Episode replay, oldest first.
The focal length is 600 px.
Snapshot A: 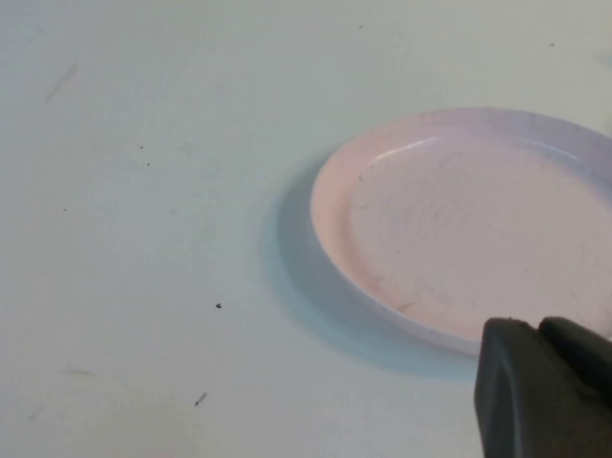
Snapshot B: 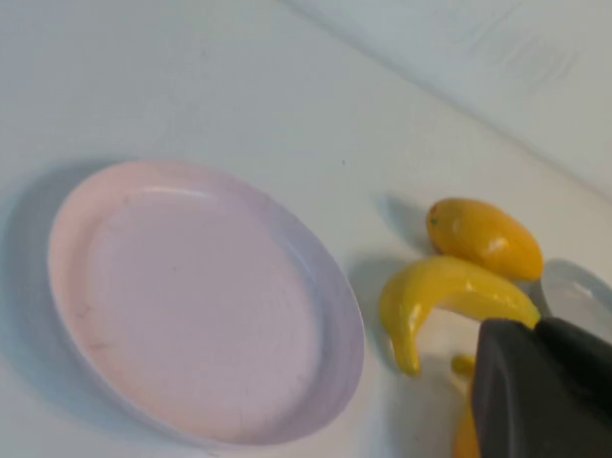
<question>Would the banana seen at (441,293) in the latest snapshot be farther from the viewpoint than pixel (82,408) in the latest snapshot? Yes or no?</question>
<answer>yes</answer>
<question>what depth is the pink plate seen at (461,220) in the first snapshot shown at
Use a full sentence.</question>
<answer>By my estimate, the pink plate seen at (461,220) in the first snapshot shown is 33.2 cm from the camera.</answer>
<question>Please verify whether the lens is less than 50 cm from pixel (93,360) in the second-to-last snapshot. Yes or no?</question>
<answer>yes</answer>
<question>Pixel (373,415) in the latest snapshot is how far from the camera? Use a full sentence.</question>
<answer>The estimated depth of pixel (373,415) in the latest snapshot from the camera is 35.6 cm.</answer>
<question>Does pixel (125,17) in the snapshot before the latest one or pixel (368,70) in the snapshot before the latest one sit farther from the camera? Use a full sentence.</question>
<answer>Depth comparison of pixel (125,17) in the snapshot before the latest one and pixel (368,70) in the snapshot before the latest one: the farther is pixel (125,17) in the snapshot before the latest one.</answer>
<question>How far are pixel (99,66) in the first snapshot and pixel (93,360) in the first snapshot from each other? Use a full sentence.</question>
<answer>The estimated distance from pixel (93,360) in the first snapshot to pixel (99,66) in the first snapshot is 29.2 cm.</answer>
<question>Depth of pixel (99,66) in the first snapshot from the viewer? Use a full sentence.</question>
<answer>Looking through the camera, pixel (99,66) in the first snapshot is about 48.0 cm away.</answer>
